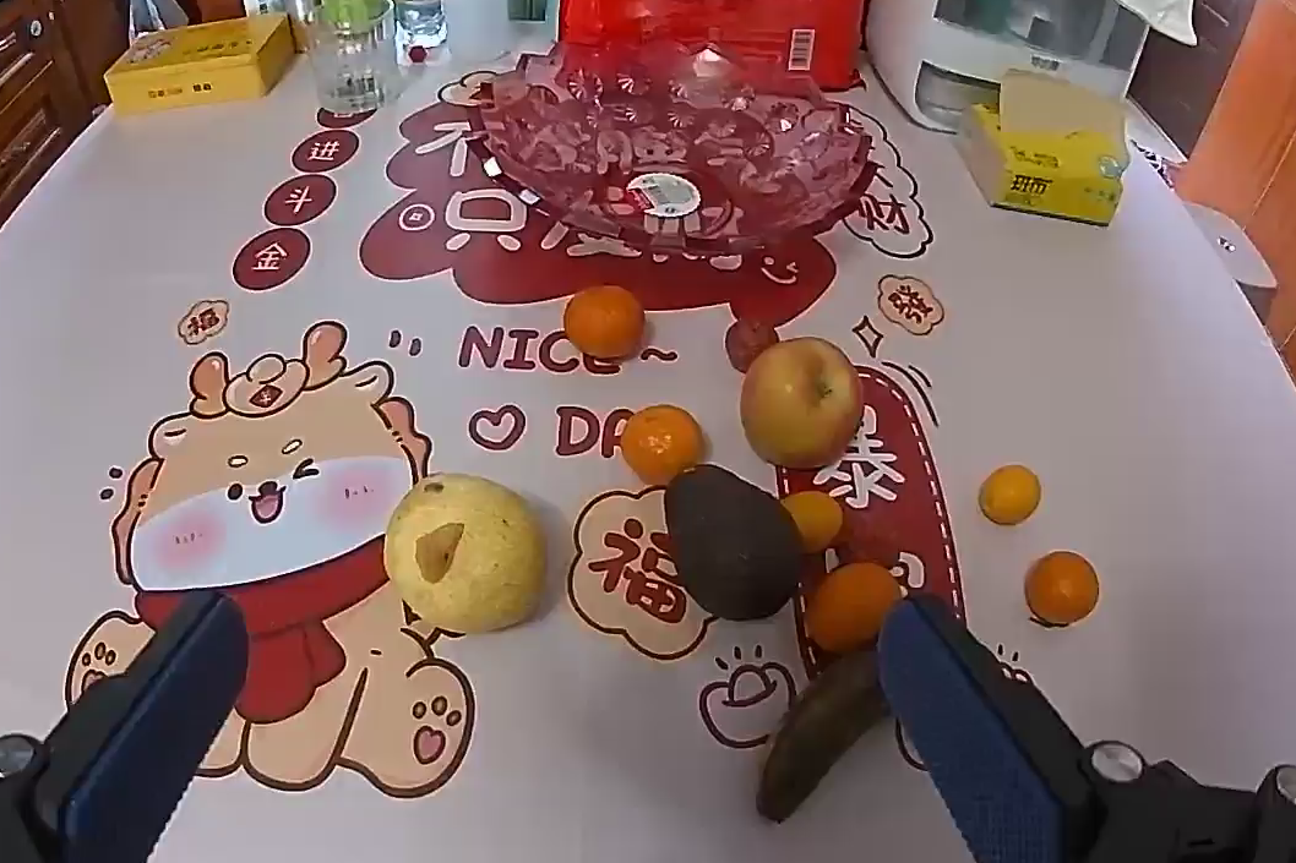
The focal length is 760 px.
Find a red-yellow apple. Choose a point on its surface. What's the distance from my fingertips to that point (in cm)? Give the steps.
Where the fingertips would meet: at (553, 581), depth ≈ 13.1 cm
Red-yellow apple: at (801, 408), depth ≈ 34.8 cm
Ahead = object depth − fingertip depth = 34.8 − 13.1 = 21.7 cm
Right of the fingertips ≈ 11.9 cm
Down from the fingertips ≈ -2.4 cm
Total distance = √(ahead² + right² + down²) = √(21.7² + 11.9² + (-2.4)²) = 24.9 cm
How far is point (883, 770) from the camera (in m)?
0.280
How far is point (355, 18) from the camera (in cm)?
65.0
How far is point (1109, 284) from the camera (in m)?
0.486
